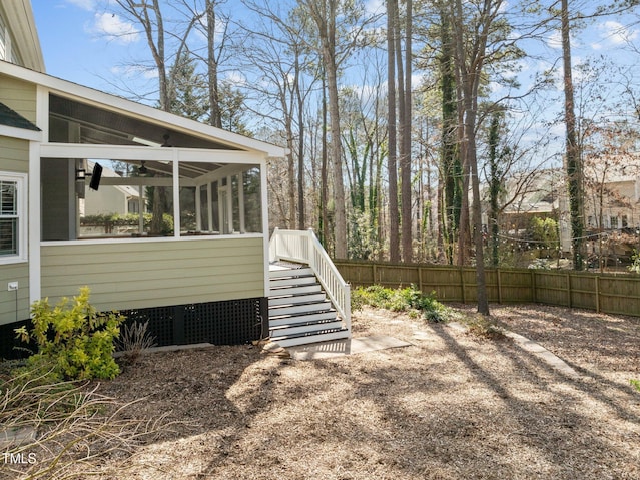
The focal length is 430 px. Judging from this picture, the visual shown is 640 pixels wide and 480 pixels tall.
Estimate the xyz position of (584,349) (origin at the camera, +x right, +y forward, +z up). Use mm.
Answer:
(4499, 7304, -1857)

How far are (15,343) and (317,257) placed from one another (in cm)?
533

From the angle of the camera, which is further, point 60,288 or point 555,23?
point 555,23

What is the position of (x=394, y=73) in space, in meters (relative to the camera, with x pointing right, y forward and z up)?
(2.57, 14.88, 5.76)

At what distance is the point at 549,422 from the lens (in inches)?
158

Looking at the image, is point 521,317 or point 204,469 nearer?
point 204,469

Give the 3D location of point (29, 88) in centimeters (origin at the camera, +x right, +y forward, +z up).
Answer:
(-388, 574, 202)

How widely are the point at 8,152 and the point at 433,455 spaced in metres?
5.92

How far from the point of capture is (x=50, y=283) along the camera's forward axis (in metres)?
5.88

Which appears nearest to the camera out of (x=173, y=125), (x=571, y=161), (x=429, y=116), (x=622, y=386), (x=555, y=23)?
(x=622, y=386)

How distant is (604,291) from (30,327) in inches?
508

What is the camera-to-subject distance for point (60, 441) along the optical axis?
11.0 ft

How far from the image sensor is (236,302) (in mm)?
6978

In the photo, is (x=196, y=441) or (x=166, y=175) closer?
(x=196, y=441)

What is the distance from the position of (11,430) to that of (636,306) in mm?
13014

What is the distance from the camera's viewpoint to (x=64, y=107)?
625 cm

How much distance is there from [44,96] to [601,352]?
30.6 feet

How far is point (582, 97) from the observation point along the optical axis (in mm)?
14411

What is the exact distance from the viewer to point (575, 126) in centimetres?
1463

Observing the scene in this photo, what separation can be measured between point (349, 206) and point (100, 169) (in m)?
23.1

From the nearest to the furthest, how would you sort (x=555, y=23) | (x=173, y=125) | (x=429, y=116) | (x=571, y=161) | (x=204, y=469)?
(x=204, y=469), (x=173, y=125), (x=555, y=23), (x=571, y=161), (x=429, y=116)

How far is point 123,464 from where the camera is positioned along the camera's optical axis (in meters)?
3.03

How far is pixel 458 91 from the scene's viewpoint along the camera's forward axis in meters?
15.4
